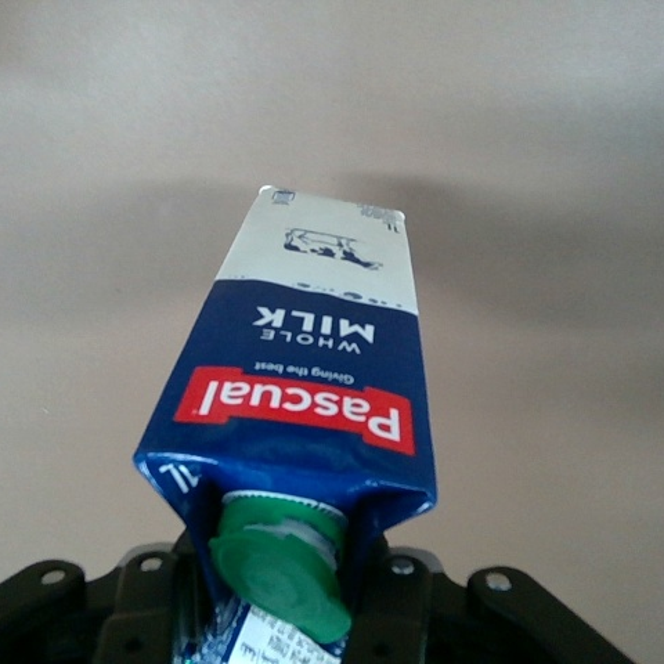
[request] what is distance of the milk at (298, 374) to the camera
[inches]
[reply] 4.9 in
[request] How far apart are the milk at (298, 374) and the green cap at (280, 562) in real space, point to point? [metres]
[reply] 0.041 m
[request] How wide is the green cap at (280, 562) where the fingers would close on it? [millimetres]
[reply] 27 mm
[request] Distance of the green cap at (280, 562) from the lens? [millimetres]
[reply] 105 mm
